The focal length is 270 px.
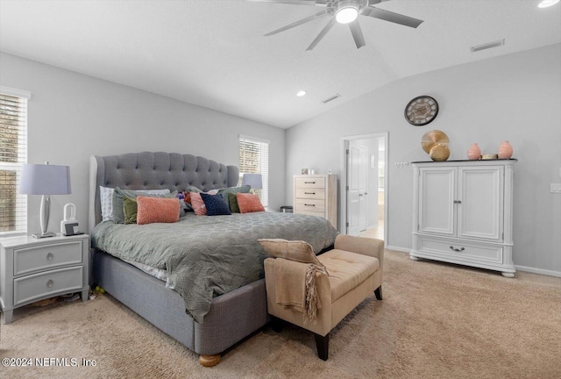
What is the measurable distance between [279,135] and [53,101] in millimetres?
3884

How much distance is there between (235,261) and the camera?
1882 millimetres

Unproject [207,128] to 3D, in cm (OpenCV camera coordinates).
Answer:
(-120, -100, 443)

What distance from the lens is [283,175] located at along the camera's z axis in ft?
19.8

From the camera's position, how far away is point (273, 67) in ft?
11.7

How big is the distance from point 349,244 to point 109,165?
9.35 feet

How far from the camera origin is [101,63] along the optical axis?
2912mm

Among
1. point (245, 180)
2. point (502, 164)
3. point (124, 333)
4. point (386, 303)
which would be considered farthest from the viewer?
point (245, 180)

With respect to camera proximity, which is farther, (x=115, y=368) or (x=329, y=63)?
(x=329, y=63)

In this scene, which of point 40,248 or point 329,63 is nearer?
point 40,248

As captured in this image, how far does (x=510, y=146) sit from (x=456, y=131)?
71 cm

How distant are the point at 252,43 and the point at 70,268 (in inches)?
115

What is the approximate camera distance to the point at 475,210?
3.51 metres

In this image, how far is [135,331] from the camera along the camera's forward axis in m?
2.07

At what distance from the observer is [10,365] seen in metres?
1.68

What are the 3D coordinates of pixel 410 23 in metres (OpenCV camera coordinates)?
(1.05, -1.34, 2.18)

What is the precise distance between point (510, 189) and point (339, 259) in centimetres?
249

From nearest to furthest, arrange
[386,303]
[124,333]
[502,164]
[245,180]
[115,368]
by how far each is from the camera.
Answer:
[115,368] → [124,333] → [386,303] → [502,164] → [245,180]

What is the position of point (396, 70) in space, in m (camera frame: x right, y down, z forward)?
(1.82, -1.86, 4.22)

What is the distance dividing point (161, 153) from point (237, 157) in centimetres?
151

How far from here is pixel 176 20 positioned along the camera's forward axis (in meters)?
2.52

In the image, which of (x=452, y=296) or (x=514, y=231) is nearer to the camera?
(x=452, y=296)

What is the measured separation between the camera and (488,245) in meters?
3.43
